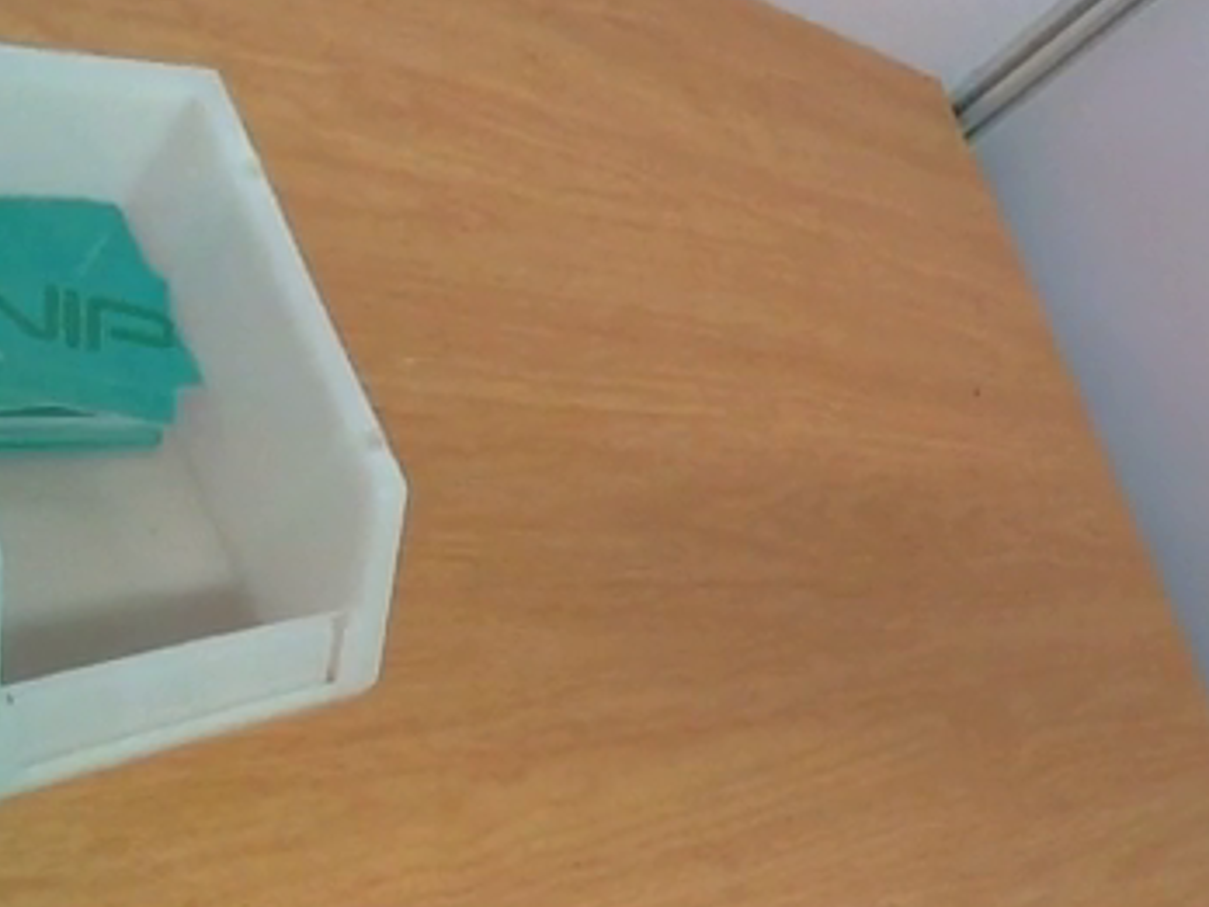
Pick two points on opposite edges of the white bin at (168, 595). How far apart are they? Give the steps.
Physical size ≈ 18.3 cm
Edge pixels: (13, 48), (199, 735)
Apparent size = sqrt((199 - 13)^2 + (735 - 48)^2) = 712 px
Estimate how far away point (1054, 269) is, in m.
0.965
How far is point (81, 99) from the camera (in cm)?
36.3
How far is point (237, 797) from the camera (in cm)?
38.5
